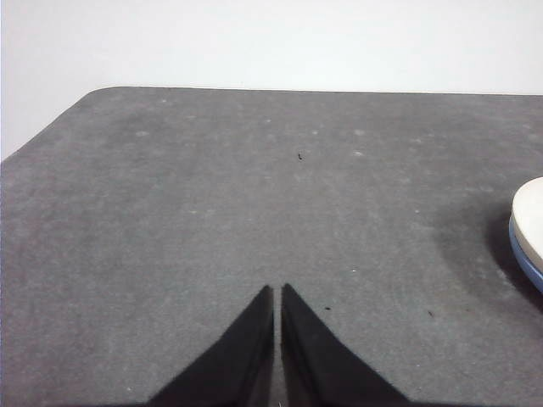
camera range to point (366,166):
18.1 inches
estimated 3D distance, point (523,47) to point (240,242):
26.1 inches
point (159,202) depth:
15.0 inches
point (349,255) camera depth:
12.7 inches
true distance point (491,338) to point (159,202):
11.8 inches
